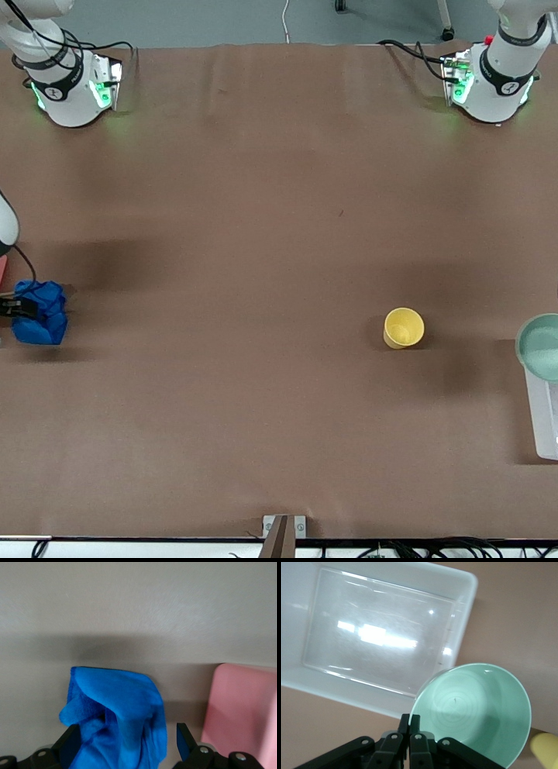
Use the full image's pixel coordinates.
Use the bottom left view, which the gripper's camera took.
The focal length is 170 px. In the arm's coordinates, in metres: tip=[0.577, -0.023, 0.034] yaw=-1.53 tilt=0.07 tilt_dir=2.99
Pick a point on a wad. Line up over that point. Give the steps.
Wad: at (117, 713)
Going straight down, the gripper lands at: (128, 727)
Offset right in the picture: about -0.010 m
Offset up in the picture: about 0.013 m
Picture right, in the arm's axes = (cos(yaw), sin(yaw)) = (cos(-1.53), sin(-1.53)) = (0.041, -0.999)
Picture up, in the arm's axes = (-sin(yaw), cos(yaw)) = (0.999, 0.041)
Move = offset right * picture right + offset up * picture up = -0.010 * (0.041, -0.999) + 0.013 * (0.999, 0.041) = (0.013, 0.011) m
Target = tip + move = (0.577, -0.023) + (0.013, 0.011) = (0.590, -0.012) m
Distance to move = sqrt(0.013^2 + 0.011^2) = 0.017 m
Lined up before moving (within 0.02 m)? 0.017 < 0.02, so yes
